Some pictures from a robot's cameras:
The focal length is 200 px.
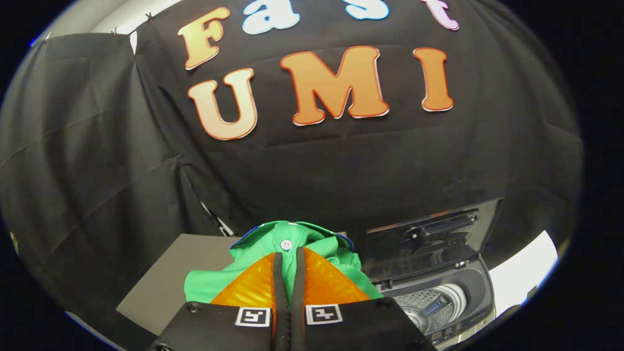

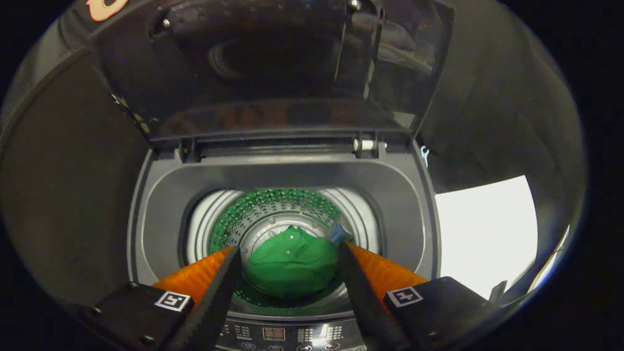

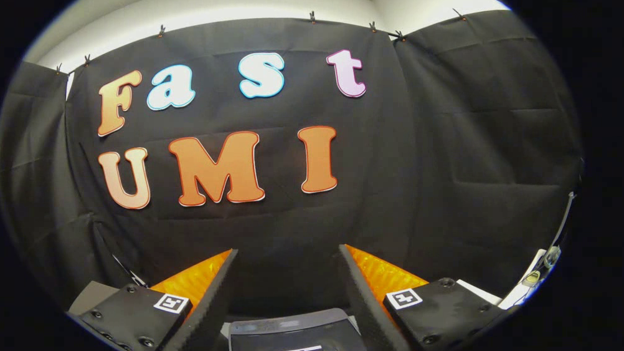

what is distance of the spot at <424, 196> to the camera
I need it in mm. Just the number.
1000
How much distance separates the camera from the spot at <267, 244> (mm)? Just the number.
841
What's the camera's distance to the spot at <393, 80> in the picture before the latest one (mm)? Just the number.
232
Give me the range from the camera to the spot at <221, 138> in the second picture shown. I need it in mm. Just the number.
285
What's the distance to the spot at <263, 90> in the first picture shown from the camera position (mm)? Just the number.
672
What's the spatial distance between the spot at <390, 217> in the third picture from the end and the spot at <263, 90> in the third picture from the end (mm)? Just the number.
860
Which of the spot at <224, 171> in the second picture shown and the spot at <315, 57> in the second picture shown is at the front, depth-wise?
spot at <315, 57> in the second picture shown
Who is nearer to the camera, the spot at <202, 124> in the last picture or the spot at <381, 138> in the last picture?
spot at <202, 124> in the last picture
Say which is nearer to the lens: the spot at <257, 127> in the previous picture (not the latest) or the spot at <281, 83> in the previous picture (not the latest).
spot at <281, 83> in the previous picture (not the latest)
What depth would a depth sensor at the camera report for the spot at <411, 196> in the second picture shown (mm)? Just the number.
245
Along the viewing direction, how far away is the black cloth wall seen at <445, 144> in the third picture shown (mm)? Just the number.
880
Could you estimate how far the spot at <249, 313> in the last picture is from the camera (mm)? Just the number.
876
